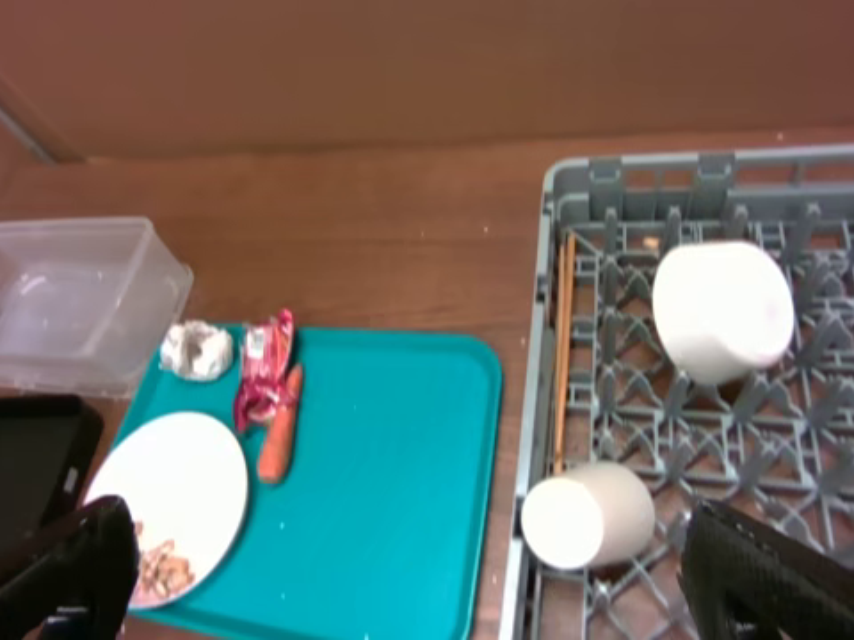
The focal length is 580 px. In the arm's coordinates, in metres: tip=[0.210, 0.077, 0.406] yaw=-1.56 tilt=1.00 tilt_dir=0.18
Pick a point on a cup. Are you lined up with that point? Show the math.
Cup: pixel (723, 294)
Spot straight below the gripper: (542, 637)
Gap right in the picture ≈ 0.162 m
Gap up in the picture ≈ 0.218 m
Picture right, in the arm's axes = (cos(yaw), sin(yaw)) = (cos(-1.56), sin(-1.56)) = (0.011, -1.000)
Picture up, in the arm's axes = (-sin(yaw), cos(yaw)) = (1.000, 0.011)
Move = gap right × picture right + gap up × picture up = 0.162 × (0.011, -1.000) + 0.218 × (1.000, 0.011) = (0.220, -0.160) m
Goal = tip + move = (0.210, 0.077) + (0.220, -0.160) = (0.430, -0.083) m
Distance to move = √(0.220² + (-0.160)²) = 0.272 m
Lined up (within 0.02 m)? 0.272 ≥ 0.02, so no
